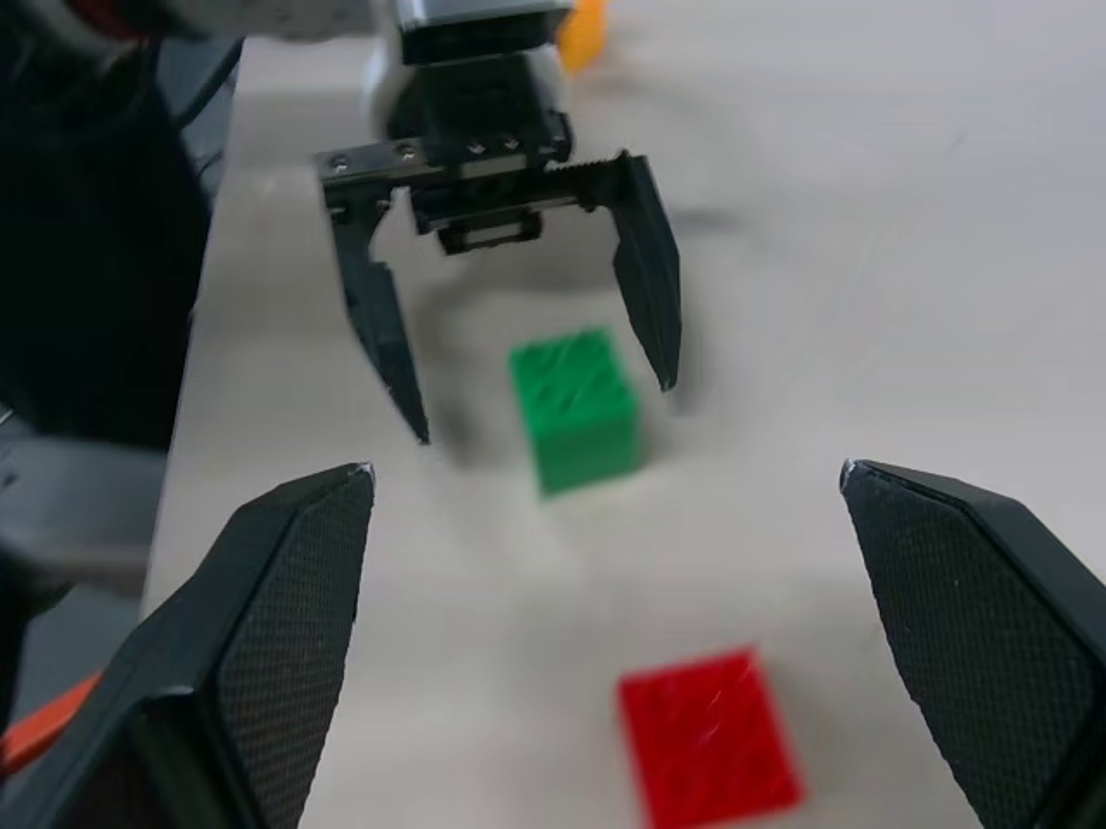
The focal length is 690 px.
2.2 in of clearance, enough for the green cube located at (578, 417)? Reply YES or NO.
YES
distance the red cube located at (711, 757) and the green cube located at (578, 417)
3.4 in
Longest side of the green cube located at (578, 417) — how long?
1.7 in
